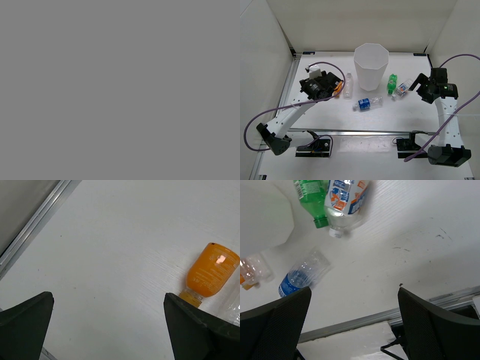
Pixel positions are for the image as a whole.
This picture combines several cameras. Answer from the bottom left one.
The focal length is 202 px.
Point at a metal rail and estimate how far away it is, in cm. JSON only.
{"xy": [31, 231], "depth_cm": 49.4}
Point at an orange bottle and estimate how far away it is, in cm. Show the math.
Location: (209, 270)
Edges: (193, 264), (222, 286)
Size in pixels = sqrt((222 - 193)^2 + (286 - 264)^2) = 36 px
True size ≈ 6.2 cm
Distance = focal length * true size / size in pixels = 202 * 6.2 / 36 = 34.8 cm
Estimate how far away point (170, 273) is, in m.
0.41
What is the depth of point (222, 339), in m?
0.07
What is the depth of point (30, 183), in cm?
49.1
